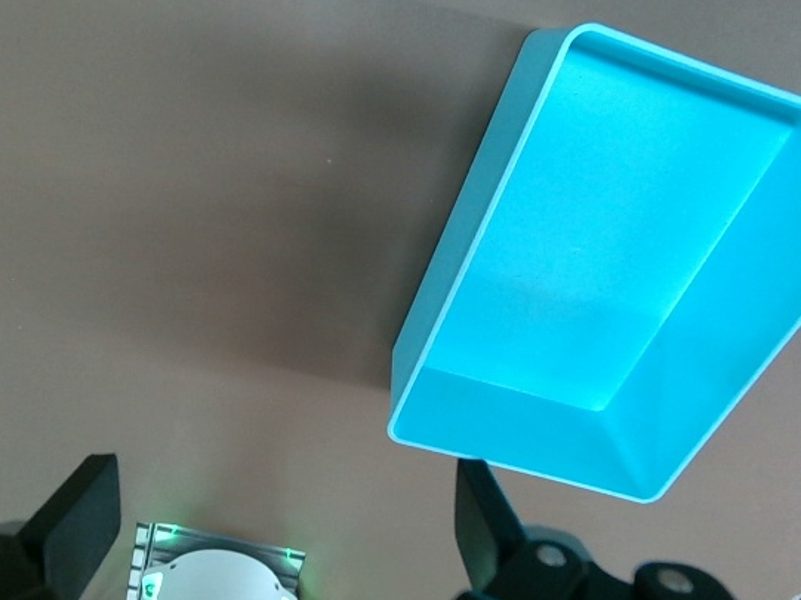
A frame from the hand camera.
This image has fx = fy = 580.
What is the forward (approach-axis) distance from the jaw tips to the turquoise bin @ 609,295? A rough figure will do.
33 cm from the fingertips.
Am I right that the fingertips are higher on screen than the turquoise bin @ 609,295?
No.
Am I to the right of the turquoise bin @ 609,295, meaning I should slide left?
no
